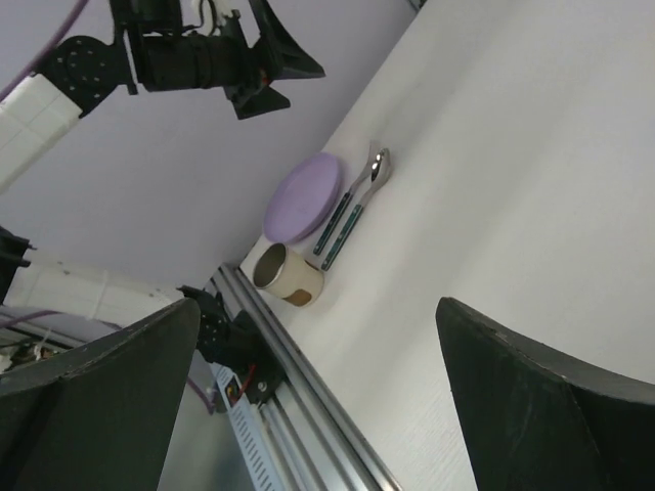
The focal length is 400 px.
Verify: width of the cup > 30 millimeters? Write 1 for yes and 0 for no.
1
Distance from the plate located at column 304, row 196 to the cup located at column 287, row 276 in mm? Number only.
251
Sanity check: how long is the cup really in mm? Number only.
108
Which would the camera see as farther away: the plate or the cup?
plate
